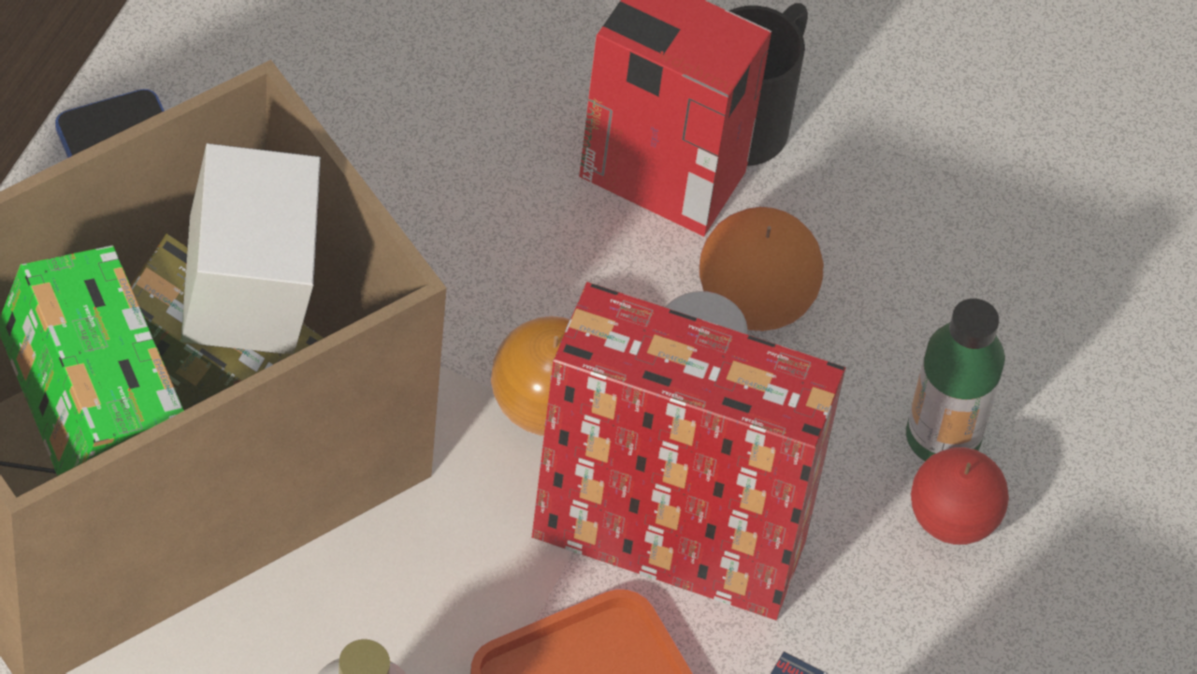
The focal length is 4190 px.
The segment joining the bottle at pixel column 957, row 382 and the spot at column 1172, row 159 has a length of 32 centimetres.
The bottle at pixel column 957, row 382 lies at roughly 266 centimetres from the camera.
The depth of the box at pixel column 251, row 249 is 250 centimetres.
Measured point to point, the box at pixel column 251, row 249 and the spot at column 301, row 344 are 12 centimetres apart.
